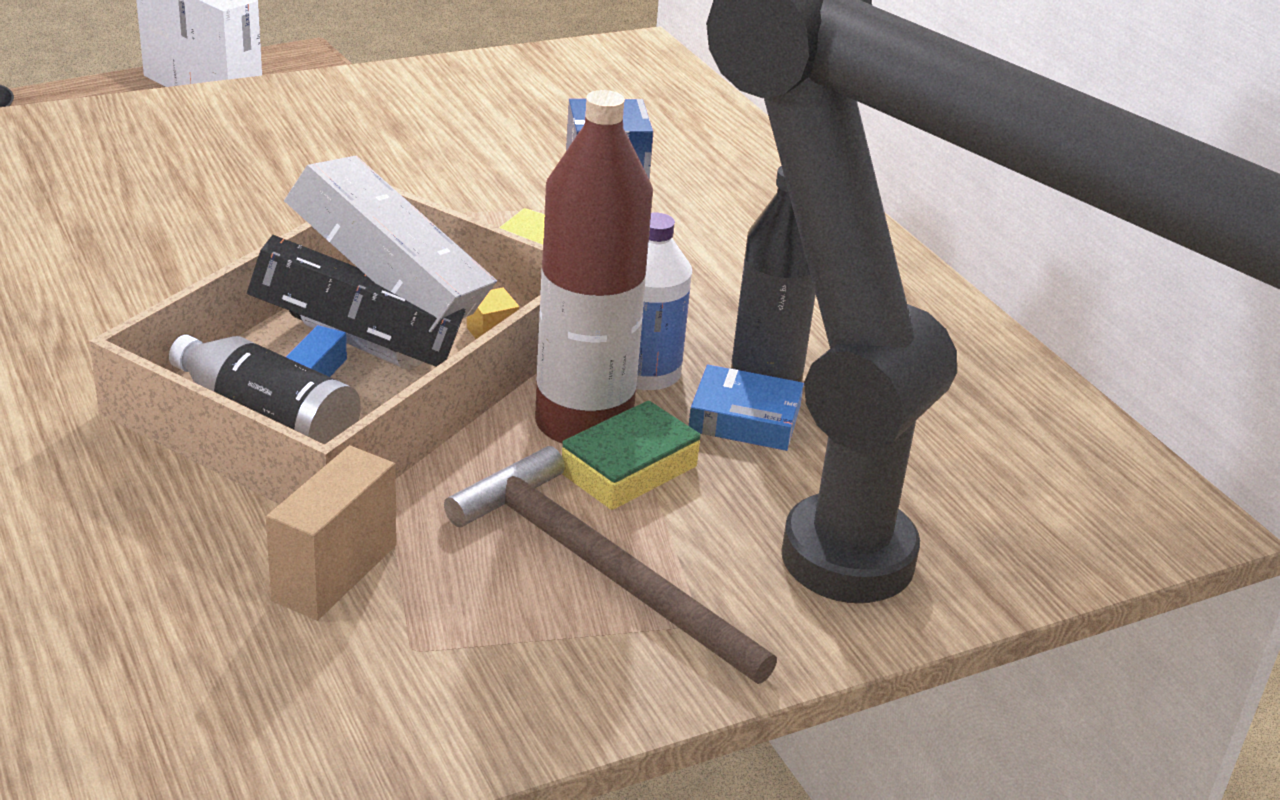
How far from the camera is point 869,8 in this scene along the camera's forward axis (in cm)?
114.2

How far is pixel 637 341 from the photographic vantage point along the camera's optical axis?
1.450 metres

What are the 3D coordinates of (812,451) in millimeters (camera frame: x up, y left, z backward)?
(-46, -153, -1501)

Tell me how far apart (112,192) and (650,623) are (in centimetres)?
85.0

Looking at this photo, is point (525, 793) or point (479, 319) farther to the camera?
point (479, 319)

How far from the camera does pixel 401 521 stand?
1378mm

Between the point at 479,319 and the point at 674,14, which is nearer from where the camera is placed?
the point at 479,319

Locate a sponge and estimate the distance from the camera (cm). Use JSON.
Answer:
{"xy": [630, 454], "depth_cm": 141.7}

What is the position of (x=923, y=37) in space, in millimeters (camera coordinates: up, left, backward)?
(239, -187, -1115)

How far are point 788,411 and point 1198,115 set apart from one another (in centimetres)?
42.8

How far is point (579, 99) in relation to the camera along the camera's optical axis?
1.590m

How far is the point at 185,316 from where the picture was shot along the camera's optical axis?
1506mm

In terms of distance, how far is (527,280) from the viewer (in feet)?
5.374

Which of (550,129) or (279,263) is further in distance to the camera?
(550,129)

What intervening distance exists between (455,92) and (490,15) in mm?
2600

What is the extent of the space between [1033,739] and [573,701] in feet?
2.575

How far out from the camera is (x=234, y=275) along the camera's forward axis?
5.065ft

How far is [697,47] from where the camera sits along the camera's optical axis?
220.3cm
